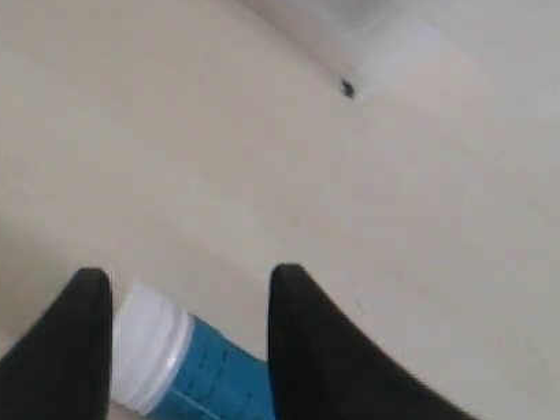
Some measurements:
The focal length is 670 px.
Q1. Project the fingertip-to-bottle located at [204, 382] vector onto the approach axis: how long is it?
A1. About 7.6cm along the axis.

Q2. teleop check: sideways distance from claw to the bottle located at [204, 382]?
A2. My estimate is 0.4cm right.

